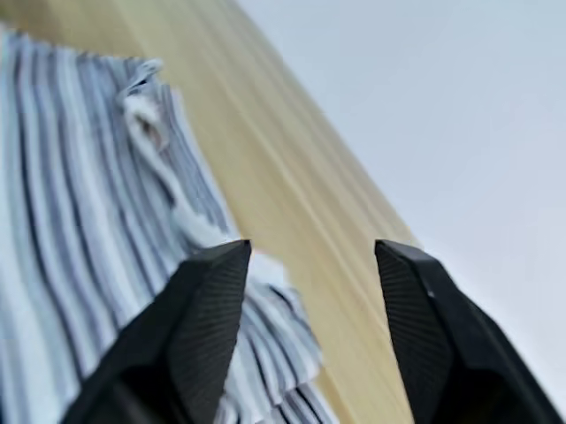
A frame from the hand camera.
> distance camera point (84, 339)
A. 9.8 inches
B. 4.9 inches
B
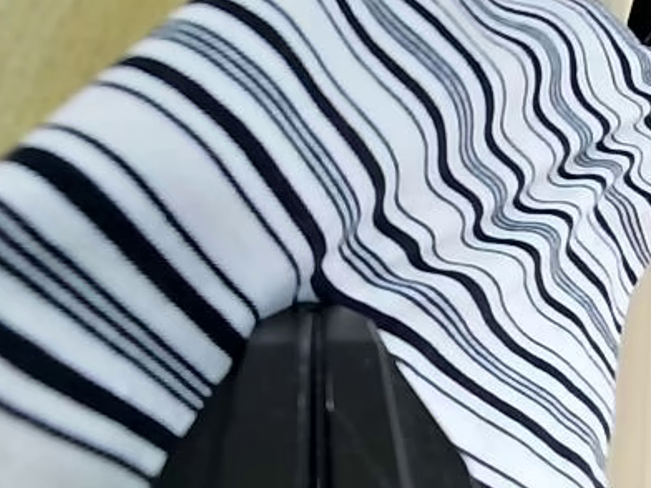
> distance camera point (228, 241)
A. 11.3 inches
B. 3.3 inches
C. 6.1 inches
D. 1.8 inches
B
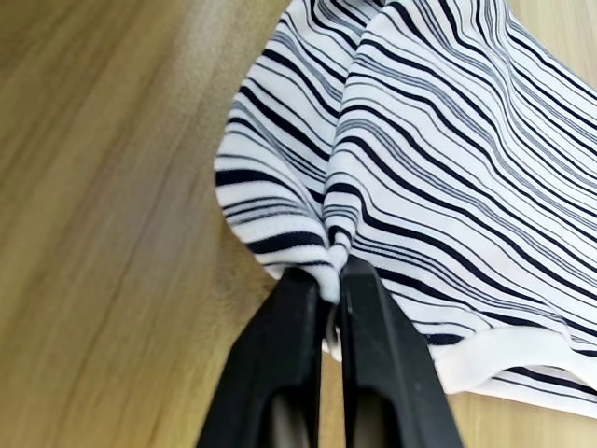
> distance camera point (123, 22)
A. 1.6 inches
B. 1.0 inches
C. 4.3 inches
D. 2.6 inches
C
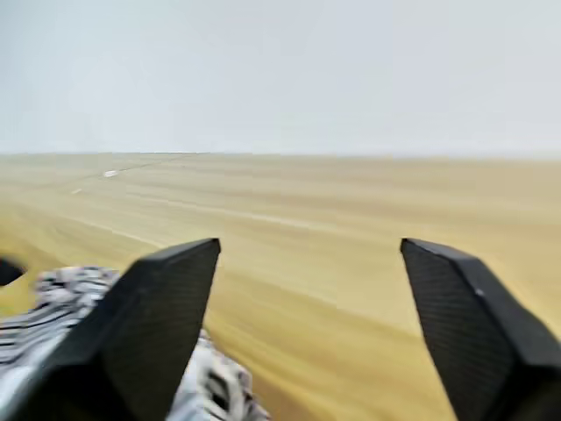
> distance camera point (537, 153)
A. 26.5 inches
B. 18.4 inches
B
